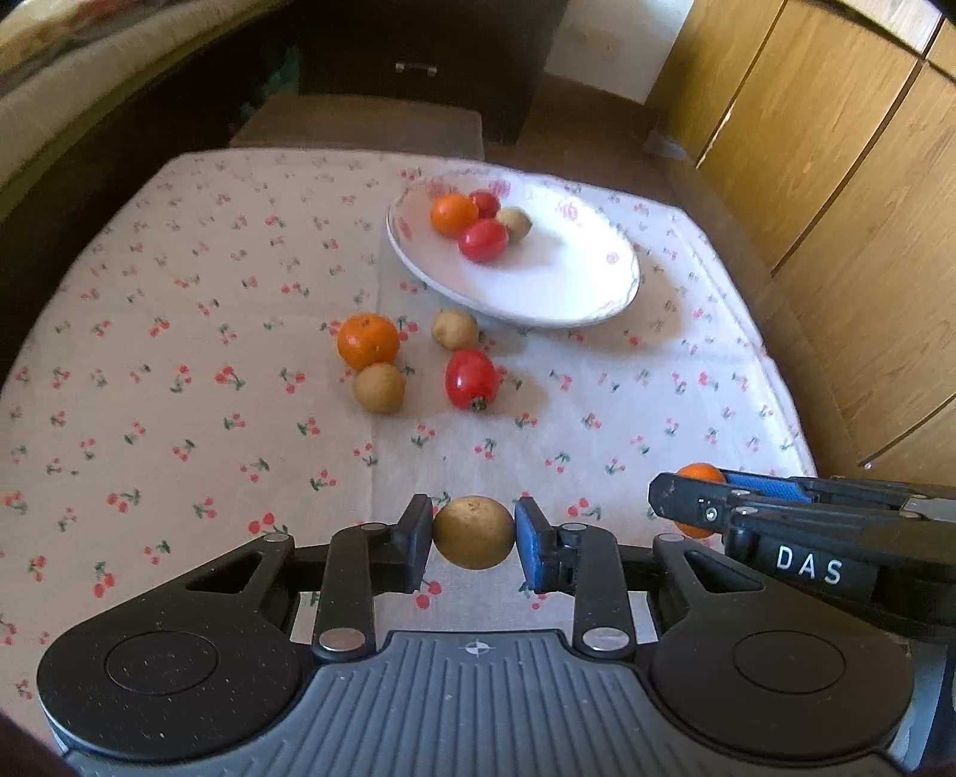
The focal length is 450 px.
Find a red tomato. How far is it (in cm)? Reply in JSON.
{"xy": [472, 381], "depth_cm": 23.5}
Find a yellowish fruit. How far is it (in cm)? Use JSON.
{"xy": [472, 529], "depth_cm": 14.0}
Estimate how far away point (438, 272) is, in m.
0.293
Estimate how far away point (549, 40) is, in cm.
72.8
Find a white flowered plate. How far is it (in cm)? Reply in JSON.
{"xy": [572, 274], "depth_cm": 33.1}
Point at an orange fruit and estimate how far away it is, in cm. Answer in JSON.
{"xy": [366, 338], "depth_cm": 22.8}
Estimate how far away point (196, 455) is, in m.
0.196
